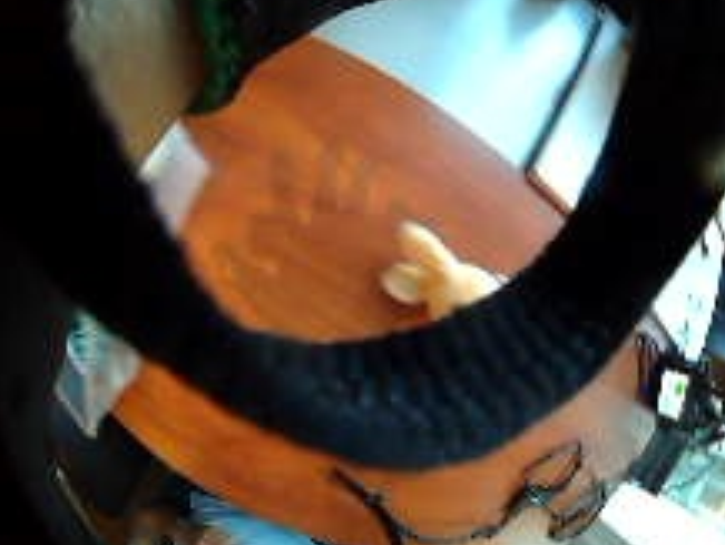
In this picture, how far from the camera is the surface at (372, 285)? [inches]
That's 10.2in.
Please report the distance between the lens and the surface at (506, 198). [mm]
259mm from the camera.
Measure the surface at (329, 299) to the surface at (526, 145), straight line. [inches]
Just about 12.1in.
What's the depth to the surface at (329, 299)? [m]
I'd estimate 0.259m.
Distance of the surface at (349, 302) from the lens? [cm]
25.9cm, roughly.
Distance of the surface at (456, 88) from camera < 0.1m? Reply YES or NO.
NO
